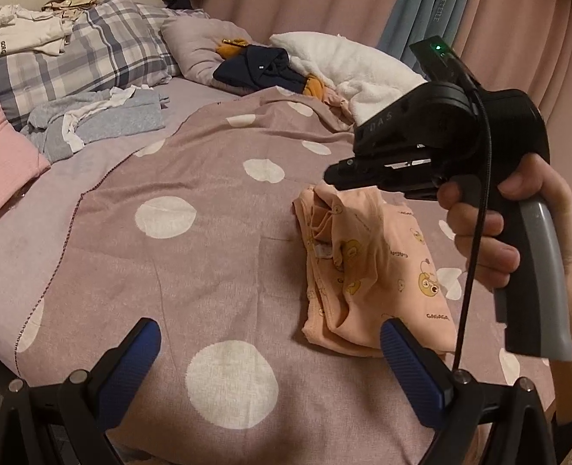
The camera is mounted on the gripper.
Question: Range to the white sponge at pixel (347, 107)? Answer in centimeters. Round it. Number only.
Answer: not found

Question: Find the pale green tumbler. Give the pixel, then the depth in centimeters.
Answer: no pale green tumbler visible

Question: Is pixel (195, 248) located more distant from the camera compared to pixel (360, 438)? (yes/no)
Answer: yes

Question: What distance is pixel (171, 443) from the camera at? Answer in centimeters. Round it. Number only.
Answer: 12

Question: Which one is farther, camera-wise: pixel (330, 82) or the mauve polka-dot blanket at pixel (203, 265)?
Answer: pixel (330, 82)

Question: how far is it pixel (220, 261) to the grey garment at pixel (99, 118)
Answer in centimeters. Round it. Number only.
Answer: 38

